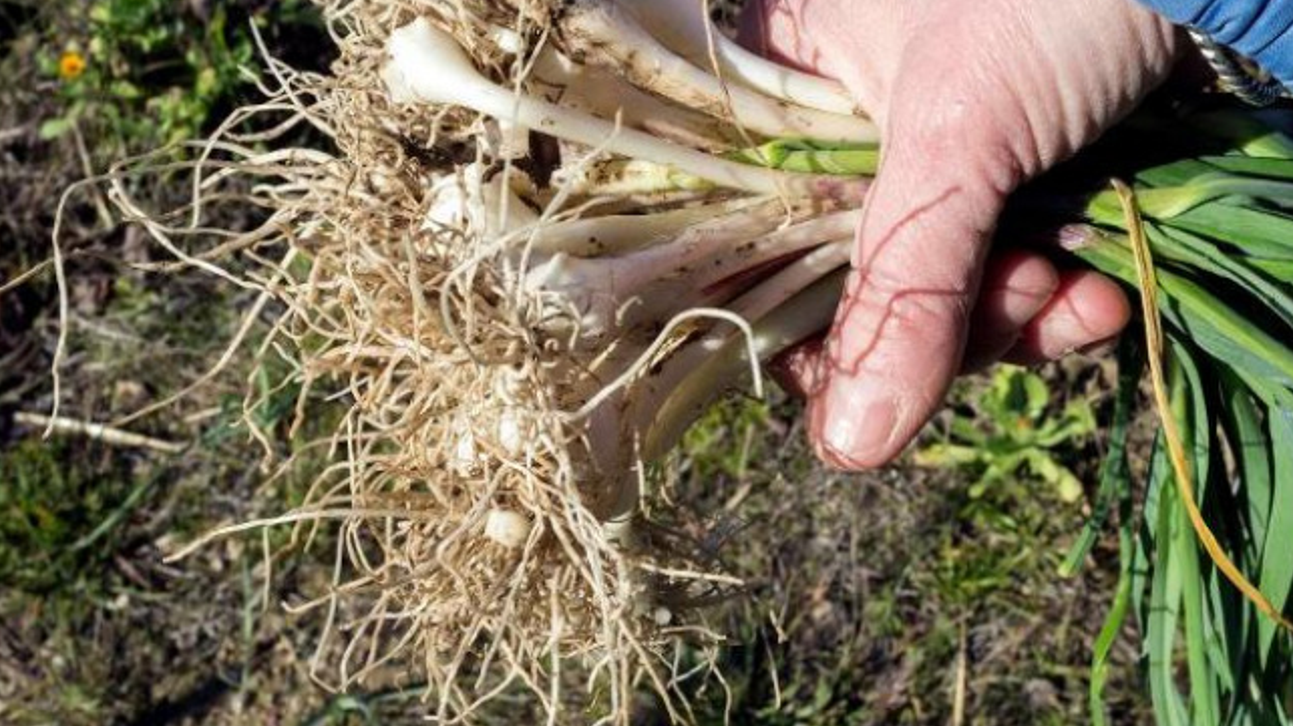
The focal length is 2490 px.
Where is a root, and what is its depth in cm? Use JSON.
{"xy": [491, 288], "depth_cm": 42.3}
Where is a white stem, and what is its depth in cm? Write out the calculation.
Position in the image: (481, 95)
Edges: (389, 51), (799, 192)
Apparent span = sqrt((799 - 389)^2 + (192 - 51)^2) = 434 px
Real span ≈ 7.7 cm
Distance from the camera = focal length * real span / apparent span = 2490 * 7.7 / 434 = 44.2 cm
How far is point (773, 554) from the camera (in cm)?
62.1
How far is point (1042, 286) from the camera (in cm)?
46.7
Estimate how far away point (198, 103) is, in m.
0.637
